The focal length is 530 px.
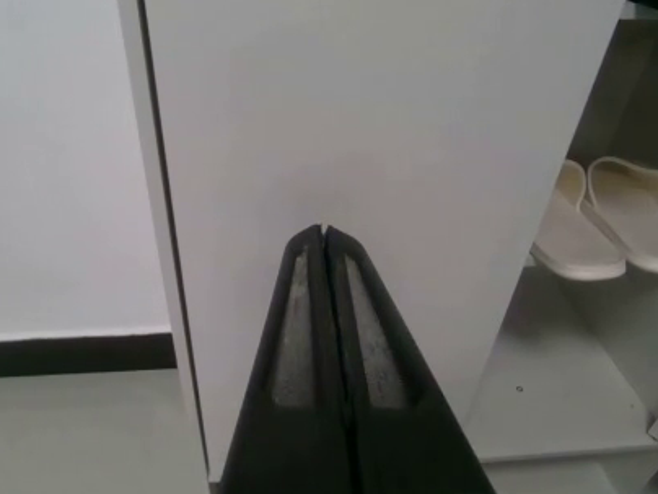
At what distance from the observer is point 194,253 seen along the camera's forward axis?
301 mm

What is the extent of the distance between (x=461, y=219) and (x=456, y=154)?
0.045 m

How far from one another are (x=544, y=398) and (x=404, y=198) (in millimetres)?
385

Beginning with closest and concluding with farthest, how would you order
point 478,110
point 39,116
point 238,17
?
point 238,17 → point 478,110 → point 39,116

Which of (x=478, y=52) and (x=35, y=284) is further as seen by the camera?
(x=35, y=284)

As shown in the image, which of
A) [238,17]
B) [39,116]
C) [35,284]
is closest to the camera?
[238,17]

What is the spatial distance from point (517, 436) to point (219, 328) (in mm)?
361

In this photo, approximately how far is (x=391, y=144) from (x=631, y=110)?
1.423ft

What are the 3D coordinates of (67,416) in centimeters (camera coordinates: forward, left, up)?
(65.4, 33.9, -21.9)

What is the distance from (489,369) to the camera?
1.997 ft

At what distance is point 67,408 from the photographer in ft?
2.171

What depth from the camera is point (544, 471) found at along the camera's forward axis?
644mm

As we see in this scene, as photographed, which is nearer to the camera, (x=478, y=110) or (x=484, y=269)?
(x=478, y=110)

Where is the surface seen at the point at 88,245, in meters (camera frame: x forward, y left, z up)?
(0.601, 0.281, 0.002)

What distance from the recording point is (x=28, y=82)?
1.591 feet

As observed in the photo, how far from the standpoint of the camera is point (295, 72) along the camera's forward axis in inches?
9.92

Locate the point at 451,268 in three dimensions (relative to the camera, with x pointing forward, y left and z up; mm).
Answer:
(350, -77, -14)

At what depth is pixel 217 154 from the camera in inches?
10.52

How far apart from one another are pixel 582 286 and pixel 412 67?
50.7 cm

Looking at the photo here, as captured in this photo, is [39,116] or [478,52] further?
[39,116]

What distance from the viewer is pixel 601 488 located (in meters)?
0.643

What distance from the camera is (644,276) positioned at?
57.8 cm

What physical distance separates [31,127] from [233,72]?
1.206 ft
